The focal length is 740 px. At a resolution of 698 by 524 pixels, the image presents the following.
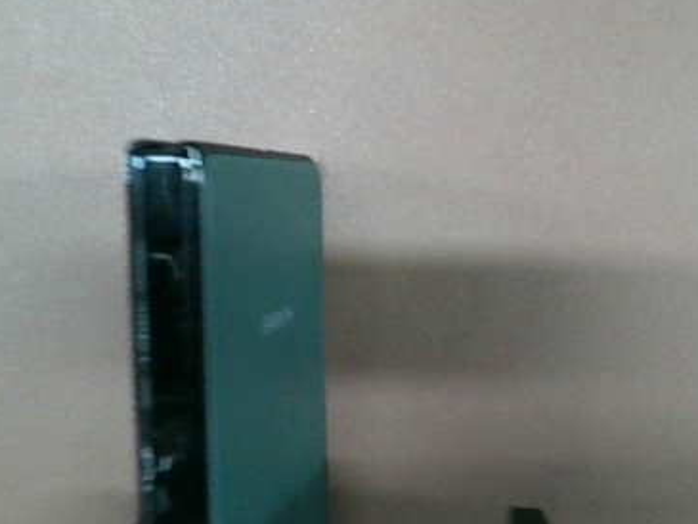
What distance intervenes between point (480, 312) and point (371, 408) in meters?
0.037

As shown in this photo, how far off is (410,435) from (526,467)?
0.032 metres

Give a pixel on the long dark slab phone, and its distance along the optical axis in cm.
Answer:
(264, 366), 14.0 cm

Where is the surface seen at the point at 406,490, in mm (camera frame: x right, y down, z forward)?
(15, 59, 192)

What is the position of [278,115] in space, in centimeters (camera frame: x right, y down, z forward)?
(-1.7, -3.6, 18.2)

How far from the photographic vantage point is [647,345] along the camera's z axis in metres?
0.190

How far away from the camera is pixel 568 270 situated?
7.36 inches

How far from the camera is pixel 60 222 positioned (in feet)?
0.600

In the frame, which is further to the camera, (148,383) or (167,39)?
(167,39)

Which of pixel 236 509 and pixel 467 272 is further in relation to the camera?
pixel 467 272

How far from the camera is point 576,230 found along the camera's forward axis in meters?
0.186

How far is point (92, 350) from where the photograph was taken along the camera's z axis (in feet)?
0.612

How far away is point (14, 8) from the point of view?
0.177 meters

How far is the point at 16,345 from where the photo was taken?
18.6cm

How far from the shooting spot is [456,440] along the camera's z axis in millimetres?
192

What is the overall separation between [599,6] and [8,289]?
0.528 feet

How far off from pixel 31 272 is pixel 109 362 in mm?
29
